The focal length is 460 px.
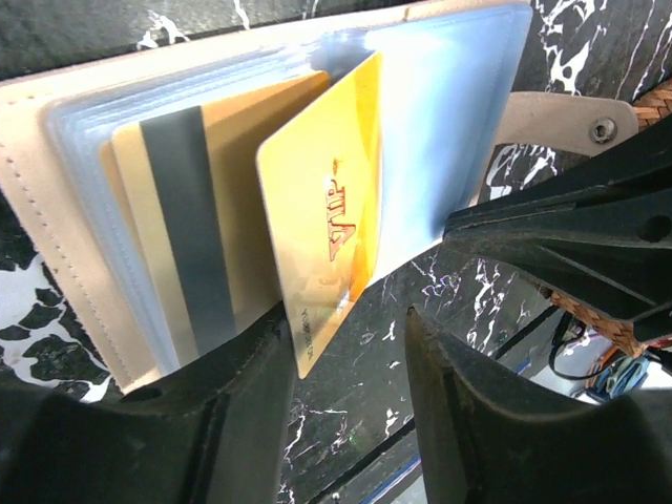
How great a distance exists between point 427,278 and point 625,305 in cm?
8.6

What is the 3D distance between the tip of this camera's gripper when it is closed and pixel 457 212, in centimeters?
6.7

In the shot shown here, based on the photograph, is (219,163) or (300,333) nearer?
(219,163)

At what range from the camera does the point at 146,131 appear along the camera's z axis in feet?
0.318

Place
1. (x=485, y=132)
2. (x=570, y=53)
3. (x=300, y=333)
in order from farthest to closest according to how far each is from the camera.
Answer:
1. (x=570, y=53)
2. (x=485, y=132)
3. (x=300, y=333)

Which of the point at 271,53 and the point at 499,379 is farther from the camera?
the point at 271,53

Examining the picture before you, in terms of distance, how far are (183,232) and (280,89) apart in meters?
0.043

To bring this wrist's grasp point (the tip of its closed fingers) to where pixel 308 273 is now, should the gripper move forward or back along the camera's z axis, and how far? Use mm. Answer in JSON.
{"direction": "back", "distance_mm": 25}

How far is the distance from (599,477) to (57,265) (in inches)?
4.44

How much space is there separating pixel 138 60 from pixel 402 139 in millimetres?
78

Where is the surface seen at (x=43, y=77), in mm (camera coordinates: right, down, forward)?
(-54, -32, 85)

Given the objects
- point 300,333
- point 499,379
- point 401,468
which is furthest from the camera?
point 401,468

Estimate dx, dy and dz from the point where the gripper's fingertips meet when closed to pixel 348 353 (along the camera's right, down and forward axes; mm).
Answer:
(2, 29, 68)

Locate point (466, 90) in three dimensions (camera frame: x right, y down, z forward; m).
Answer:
(0.043, -0.053, 0.146)

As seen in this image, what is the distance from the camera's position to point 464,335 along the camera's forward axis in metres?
0.305

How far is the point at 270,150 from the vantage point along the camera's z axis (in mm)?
97

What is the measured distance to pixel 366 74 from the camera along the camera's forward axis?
0.117 meters

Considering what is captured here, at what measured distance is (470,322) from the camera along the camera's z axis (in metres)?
0.299

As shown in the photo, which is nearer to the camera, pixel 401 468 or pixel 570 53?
pixel 570 53

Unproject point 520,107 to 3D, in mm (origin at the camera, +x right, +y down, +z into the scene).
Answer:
(69, -54, 166)

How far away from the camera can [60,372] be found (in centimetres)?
12.4

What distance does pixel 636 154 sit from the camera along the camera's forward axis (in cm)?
13.4

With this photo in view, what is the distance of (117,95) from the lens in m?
0.094

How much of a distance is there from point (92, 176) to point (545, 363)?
0.546 meters

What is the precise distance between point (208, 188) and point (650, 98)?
26.9 centimetres

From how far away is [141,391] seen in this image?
0.257 ft

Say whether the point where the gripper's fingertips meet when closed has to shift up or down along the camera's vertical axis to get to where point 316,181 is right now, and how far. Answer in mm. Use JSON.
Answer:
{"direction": "up", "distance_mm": 37}
